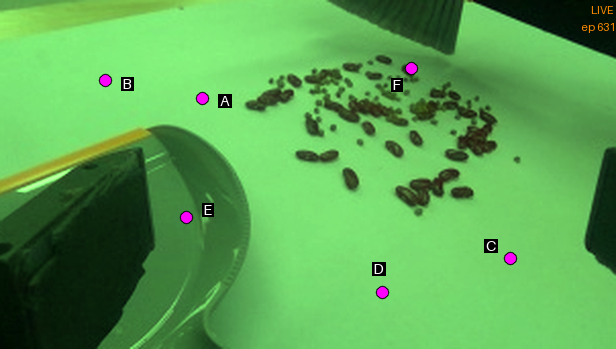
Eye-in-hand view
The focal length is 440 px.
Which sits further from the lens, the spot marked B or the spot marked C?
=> The spot marked B, I'd say.
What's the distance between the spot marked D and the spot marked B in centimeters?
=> About 24.7 cm, straight-line.
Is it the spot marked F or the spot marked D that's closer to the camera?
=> It's the spot marked D.
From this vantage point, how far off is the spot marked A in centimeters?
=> Maybe 32.4 cm.
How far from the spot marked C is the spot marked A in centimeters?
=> Estimated: 23.0 cm.
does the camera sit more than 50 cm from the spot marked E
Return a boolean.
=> false
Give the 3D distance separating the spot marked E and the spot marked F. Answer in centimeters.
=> Best guess: 27.5 cm.
